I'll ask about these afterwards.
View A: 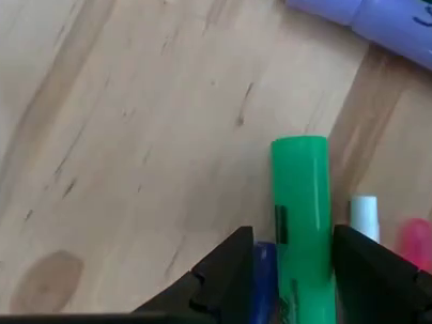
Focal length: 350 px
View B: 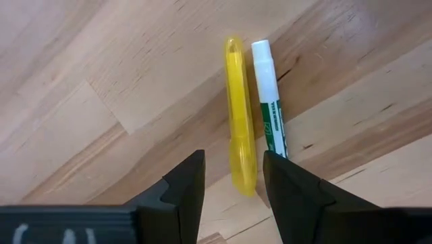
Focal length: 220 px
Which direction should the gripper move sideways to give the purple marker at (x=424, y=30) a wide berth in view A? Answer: left
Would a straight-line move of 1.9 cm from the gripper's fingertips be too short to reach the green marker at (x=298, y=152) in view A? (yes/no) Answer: yes
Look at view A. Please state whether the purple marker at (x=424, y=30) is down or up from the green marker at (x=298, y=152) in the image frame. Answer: up
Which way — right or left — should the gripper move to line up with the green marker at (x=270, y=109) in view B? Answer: right
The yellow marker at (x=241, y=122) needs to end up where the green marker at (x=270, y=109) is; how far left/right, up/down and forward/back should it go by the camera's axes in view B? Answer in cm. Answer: right: 1.4 cm, up: 0.7 cm and back: 0.5 cm
